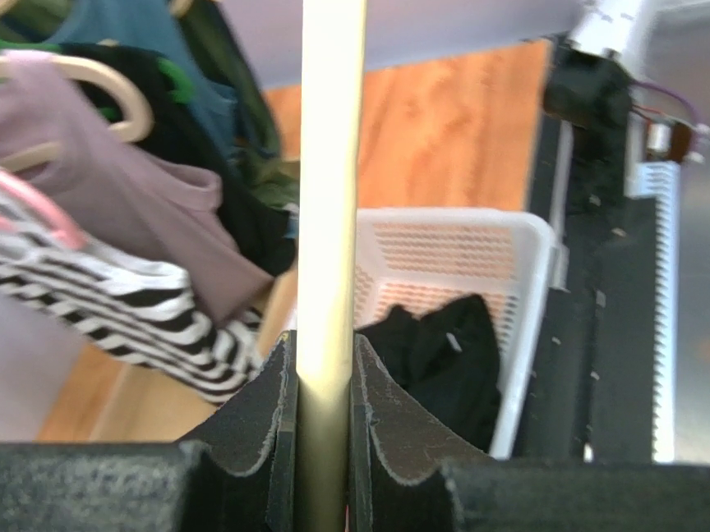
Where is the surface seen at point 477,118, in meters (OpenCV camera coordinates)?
(0.184, -0.222, 0.819)

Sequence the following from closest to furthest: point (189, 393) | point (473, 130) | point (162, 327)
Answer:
point (162, 327) → point (189, 393) → point (473, 130)

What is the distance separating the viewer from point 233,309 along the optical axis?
2.349ft

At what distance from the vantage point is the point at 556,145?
0.731 meters

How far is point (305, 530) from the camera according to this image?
0.341 ft

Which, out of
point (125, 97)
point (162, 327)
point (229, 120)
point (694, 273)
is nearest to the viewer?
point (125, 97)

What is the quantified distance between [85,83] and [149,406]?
0.501m

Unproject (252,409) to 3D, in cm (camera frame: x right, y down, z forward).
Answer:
(-1.8, 2.4, 8.9)

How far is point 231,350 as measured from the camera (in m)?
0.559

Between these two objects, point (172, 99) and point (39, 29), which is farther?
point (39, 29)

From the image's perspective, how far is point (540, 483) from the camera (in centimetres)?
3.2

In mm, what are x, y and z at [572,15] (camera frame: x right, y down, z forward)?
(342, -395, 864)

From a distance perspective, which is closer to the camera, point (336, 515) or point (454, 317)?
point (336, 515)

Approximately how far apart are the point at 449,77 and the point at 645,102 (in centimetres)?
30.4

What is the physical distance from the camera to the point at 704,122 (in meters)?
0.659

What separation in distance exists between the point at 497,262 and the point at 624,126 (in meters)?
0.205

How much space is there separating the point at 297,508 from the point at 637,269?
1.915 feet

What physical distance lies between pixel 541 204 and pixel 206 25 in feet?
1.489

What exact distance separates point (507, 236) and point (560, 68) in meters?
0.194

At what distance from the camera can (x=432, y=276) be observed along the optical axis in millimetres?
683

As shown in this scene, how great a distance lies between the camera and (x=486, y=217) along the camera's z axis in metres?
0.582

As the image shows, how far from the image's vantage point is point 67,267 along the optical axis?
1.471 feet
